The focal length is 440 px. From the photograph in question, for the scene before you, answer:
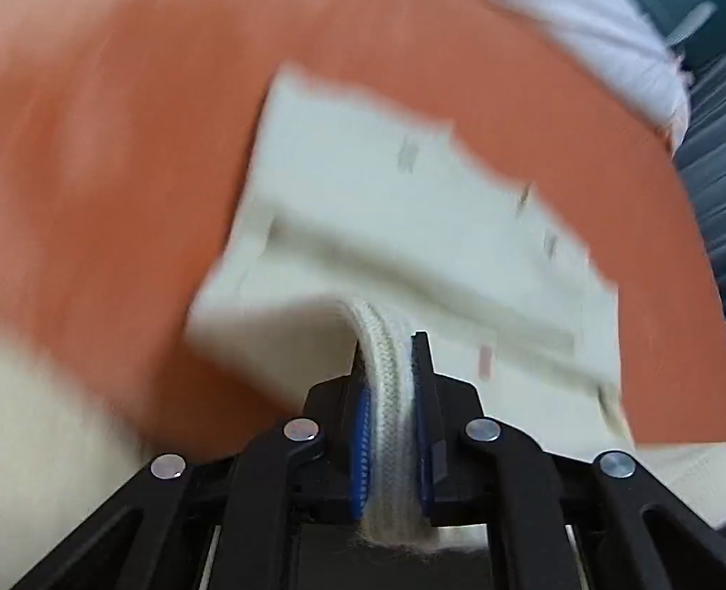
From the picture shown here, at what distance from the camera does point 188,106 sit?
1.050 ft

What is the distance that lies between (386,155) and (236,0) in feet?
0.836

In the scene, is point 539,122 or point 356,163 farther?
point 539,122

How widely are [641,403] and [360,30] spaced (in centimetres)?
66.7

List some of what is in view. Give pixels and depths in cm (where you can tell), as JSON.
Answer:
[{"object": "cream cardigan", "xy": [393, 224], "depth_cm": 37.4}, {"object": "fluffy cream rug", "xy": [3, 451]}]

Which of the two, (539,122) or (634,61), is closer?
(539,122)

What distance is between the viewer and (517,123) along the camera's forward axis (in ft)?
2.101

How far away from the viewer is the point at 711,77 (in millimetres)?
1657

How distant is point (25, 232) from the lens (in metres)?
0.218

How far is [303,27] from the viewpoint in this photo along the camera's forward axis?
1.446ft

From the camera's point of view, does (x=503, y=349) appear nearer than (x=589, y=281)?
Yes

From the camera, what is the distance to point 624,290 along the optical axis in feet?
2.110

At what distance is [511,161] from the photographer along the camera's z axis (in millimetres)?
581

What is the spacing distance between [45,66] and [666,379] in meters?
0.932

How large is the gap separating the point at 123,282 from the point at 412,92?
0.420 m

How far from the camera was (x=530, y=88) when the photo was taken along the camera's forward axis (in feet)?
2.441

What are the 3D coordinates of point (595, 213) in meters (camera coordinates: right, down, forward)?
(0.407, -0.135, 0.683)

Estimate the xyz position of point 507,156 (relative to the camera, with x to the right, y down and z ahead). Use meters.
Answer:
(0.207, -0.195, 0.579)
